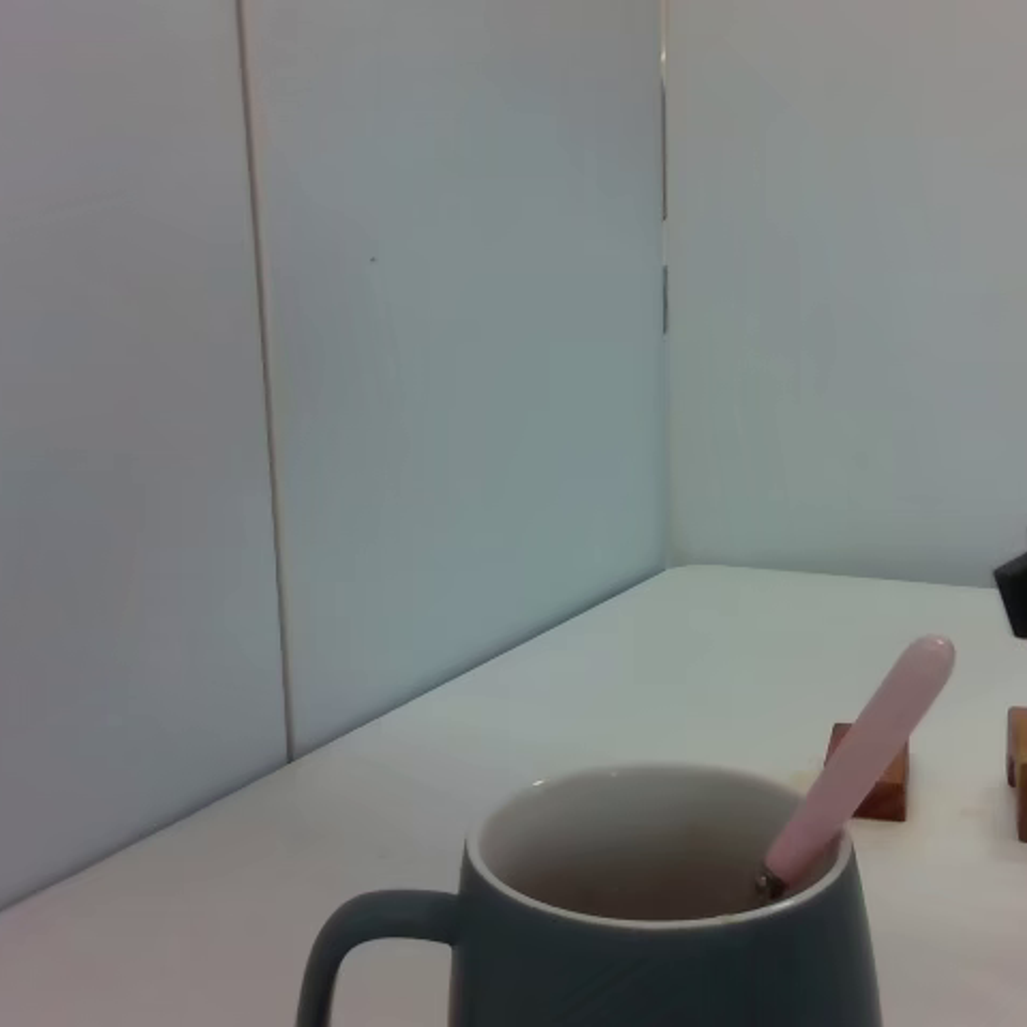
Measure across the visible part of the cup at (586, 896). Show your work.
Real span ≈ 10.2 cm
Opposite edges: (364, 896), (863, 896)
Span in the image = 863 − 364 = 499 px
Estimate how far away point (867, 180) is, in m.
0.79
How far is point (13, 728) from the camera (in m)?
0.43
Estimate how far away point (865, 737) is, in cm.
26.9
